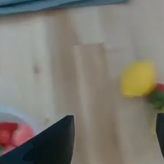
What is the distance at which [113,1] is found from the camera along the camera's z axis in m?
0.308

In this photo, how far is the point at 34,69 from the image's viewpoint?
0.933 feet

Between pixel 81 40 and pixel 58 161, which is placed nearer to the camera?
pixel 58 161

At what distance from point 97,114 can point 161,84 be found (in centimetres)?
9.5

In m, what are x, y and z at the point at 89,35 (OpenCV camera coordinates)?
(0.011, -0.069, 0.296)

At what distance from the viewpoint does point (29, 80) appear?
0.280m

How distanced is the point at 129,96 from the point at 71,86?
0.084 metres

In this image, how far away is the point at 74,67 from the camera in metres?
0.284

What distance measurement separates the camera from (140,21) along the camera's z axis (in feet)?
0.990

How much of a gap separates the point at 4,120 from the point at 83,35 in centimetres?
16.1

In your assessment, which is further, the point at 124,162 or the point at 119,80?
the point at 119,80

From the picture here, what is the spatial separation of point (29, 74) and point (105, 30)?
0.131 meters

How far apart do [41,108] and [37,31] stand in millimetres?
115

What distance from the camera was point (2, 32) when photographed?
0.299m

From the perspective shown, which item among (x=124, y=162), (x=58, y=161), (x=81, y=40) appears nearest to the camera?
(x=58, y=161)

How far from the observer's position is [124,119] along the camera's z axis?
0.866 ft

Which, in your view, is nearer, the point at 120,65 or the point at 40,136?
the point at 40,136

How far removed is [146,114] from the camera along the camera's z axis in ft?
0.869

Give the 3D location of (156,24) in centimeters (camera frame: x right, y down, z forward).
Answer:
(11.8, -8.9, 30.0)

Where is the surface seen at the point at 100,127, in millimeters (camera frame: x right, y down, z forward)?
(25, 62, 262)

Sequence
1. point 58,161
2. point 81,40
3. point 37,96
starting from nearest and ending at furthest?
1. point 58,161
2. point 37,96
3. point 81,40

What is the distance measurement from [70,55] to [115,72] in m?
0.069

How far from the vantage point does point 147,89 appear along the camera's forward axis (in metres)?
0.245
